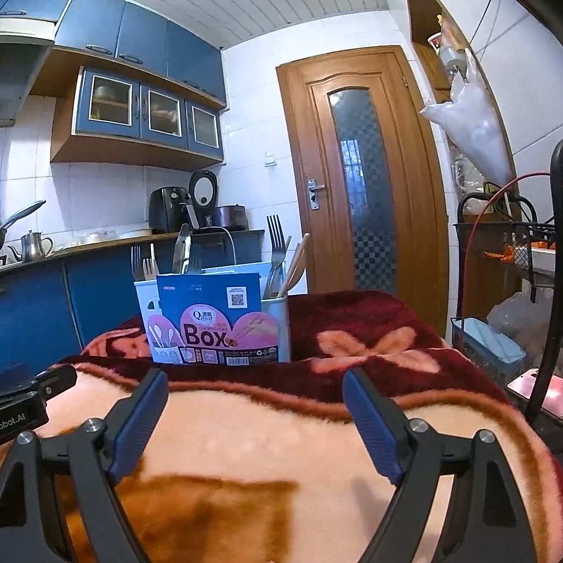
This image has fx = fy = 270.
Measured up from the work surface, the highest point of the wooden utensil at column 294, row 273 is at 124 millimeters.
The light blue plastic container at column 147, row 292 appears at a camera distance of 315 millimeters.
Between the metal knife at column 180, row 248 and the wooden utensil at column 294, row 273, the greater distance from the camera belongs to the metal knife.
